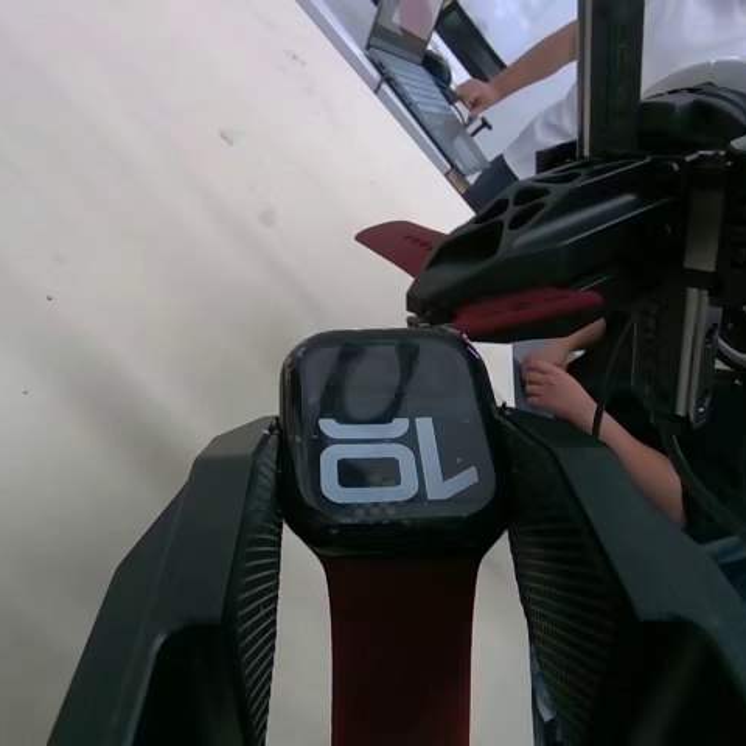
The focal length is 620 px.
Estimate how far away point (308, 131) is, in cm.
44.2
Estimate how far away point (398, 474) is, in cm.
8.8
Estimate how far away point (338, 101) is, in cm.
52.3
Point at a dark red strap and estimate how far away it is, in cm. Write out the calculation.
Pixel: (401, 613)
Opposite edges: (333, 651), (470, 651)
Apparent size = 470 - 333 = 137 px
Actual size ≈ 2.0 cm
Distance = focal length × actual size / apparent size = 620 × 2.0 / 137 = 9.1 cm
